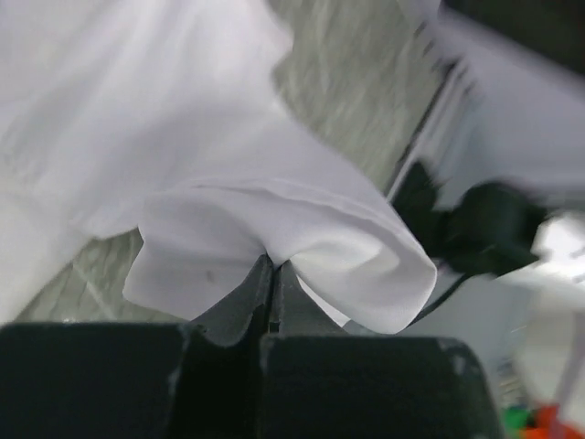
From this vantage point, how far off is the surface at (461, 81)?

538 millimetres.

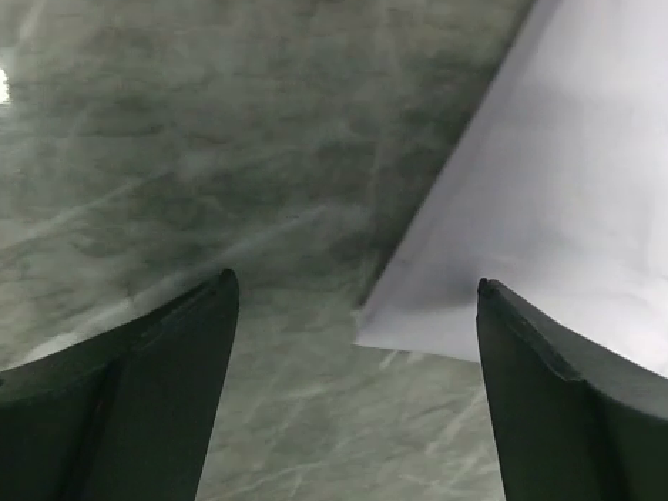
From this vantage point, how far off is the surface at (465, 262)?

176 millimetres.

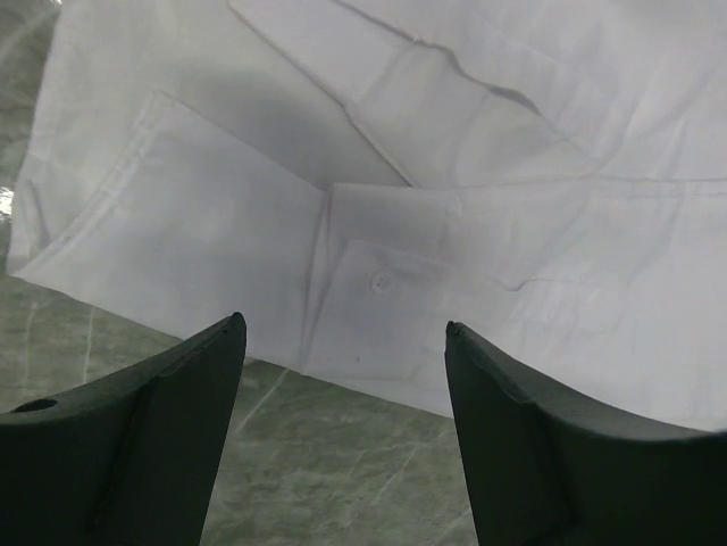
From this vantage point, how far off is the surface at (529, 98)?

214 millimetres.

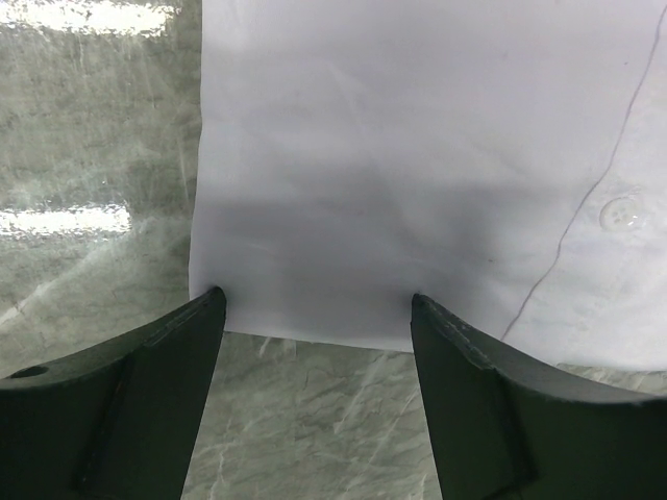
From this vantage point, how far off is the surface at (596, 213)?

155 millimetres.

